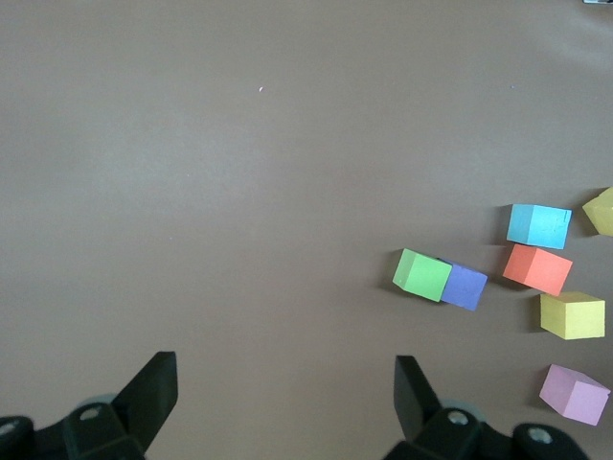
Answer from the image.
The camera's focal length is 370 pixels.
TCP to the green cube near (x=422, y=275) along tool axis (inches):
15.8
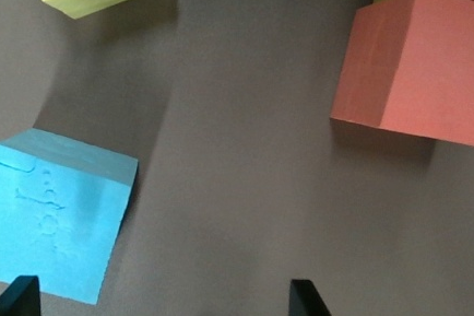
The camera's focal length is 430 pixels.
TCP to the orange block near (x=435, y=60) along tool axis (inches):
1.2
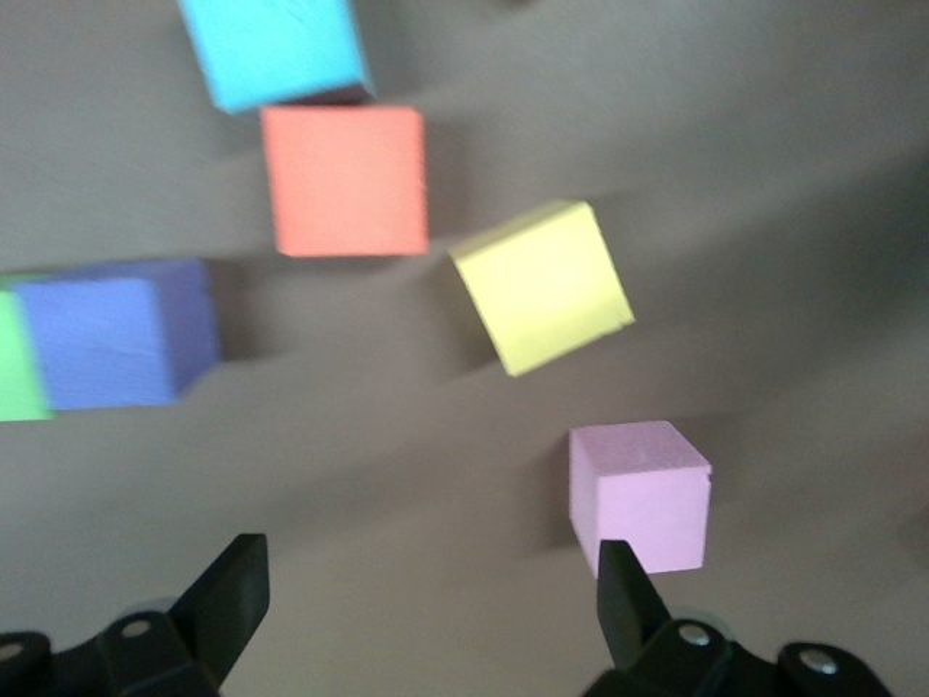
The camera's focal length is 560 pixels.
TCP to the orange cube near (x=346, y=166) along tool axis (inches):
3.3
